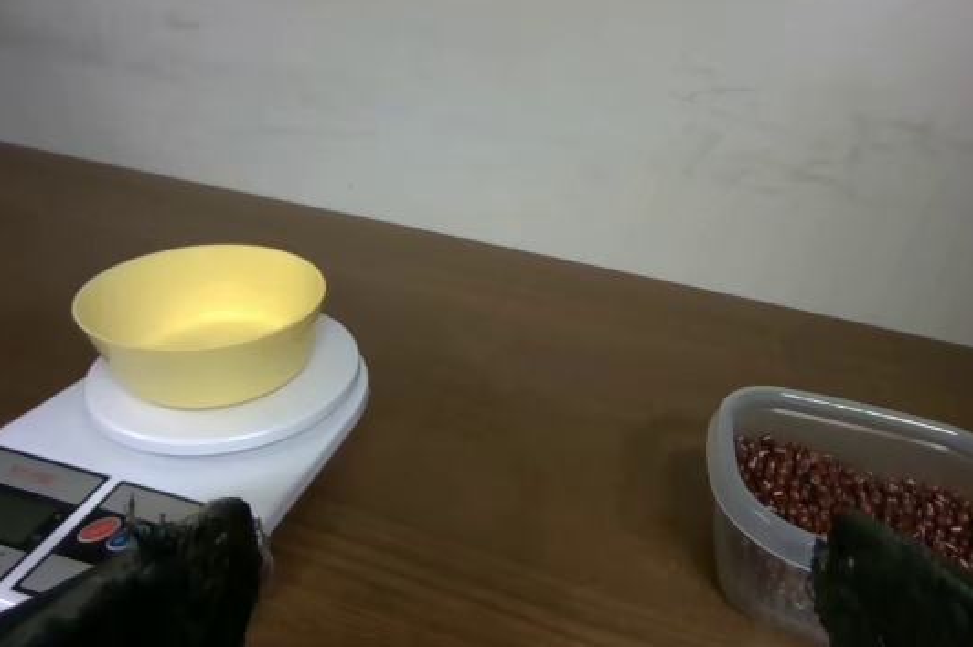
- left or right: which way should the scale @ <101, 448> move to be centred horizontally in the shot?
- Right
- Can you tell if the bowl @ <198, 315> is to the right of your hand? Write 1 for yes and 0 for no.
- 0
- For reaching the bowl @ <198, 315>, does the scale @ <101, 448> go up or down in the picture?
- Up
